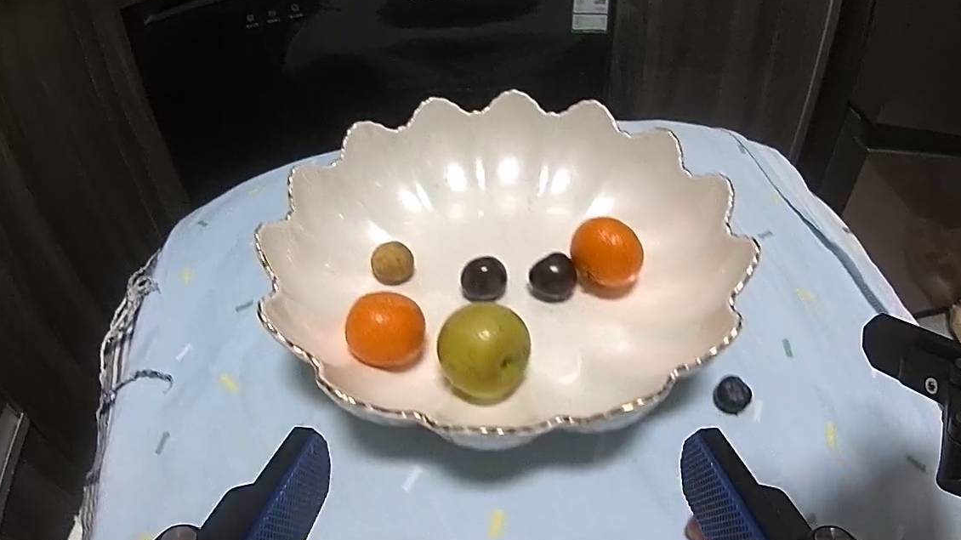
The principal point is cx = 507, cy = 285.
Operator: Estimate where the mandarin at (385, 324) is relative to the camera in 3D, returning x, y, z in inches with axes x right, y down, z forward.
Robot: (-2.4, 0.6, 10.5)
